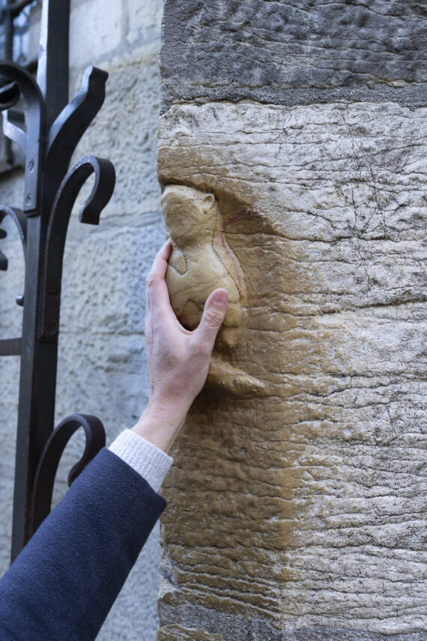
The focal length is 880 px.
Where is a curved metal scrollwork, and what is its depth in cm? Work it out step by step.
Position in the image: (62, 226)
Edge pixels: (40, 337), (94, 156)
Size in pixels = √((94 - 40)² + (337 - 156)²) = 189 px
True size ≈ 22.0 cm
Depth = focal length · true size / size in pixels = 880 · 22.0 / 189 = 102.4 cm
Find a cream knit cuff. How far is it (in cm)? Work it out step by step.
Position in the image: (142, 457)
Edge pixels: (117, 436), (165, 475)
Size in pixels = √((165 - 117)² + (475 - 436)²) = 62 px
True size ≈ 5.7 cm
Depth = focal length · true size / size in pixels = 880 · 5.7 / 62 = 80.9 cm
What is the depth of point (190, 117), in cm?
85.9
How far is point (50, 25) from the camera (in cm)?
108.1
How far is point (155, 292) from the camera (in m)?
0.862
